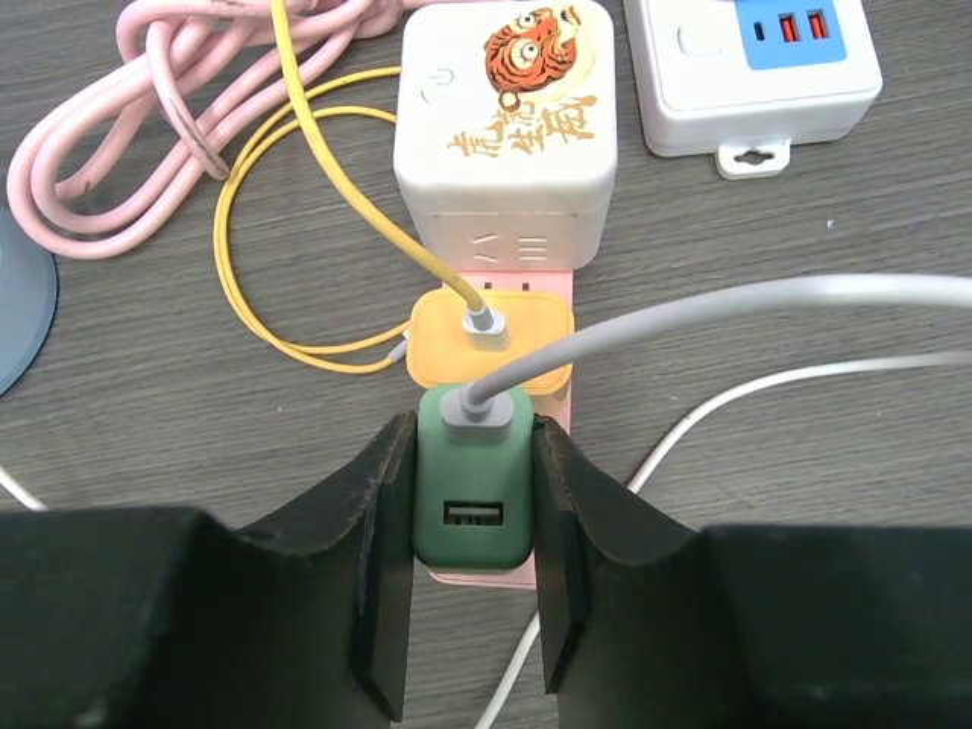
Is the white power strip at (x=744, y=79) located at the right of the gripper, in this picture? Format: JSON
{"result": true}
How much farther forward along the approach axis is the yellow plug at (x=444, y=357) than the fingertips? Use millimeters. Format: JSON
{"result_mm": 16}
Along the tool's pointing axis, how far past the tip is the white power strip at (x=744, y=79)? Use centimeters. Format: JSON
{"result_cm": 12.7}
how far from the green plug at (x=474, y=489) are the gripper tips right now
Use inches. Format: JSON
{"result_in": 1.0}
